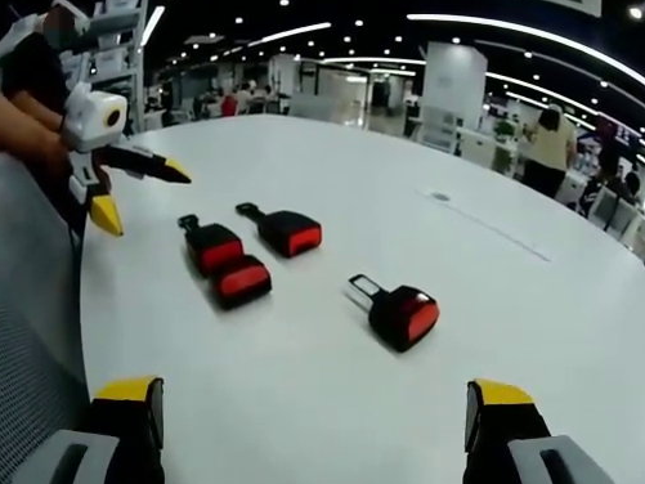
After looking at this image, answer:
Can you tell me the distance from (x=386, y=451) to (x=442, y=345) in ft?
0.359

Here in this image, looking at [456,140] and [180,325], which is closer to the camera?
[180,325]

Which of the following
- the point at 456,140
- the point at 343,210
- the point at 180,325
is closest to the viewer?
the point at 180,325

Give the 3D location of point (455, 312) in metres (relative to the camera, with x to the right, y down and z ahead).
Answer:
(0.136, 0.070, 0.249)

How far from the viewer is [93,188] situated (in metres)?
0.209

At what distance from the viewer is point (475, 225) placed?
1.420 ft

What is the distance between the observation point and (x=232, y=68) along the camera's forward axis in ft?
17.439

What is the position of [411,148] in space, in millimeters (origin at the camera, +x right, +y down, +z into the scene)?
(347, -361, 979)

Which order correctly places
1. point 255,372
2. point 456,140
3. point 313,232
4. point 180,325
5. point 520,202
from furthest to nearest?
1. point 456,140
2. point 520,202
3. point 313,232
4. point 180,325
5. point 255,372

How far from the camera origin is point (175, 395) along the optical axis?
14.9 centimetres

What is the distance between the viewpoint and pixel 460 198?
1.779 feet

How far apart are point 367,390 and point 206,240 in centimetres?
20.7

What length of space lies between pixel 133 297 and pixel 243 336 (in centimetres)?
12.7

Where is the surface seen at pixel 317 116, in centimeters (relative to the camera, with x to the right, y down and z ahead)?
(-2.3, -77.5, 156.2)

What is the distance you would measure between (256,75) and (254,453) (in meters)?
6.983

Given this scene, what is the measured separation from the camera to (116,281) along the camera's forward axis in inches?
9.26

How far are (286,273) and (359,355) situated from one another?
0.119m

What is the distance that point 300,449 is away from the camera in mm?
132

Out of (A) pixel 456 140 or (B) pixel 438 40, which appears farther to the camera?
(B) pixel 438 40

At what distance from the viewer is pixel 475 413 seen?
7.6 centimetres

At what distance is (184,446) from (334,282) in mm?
203

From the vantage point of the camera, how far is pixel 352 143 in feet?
3.022

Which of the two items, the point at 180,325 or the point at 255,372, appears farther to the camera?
the point at 180,325
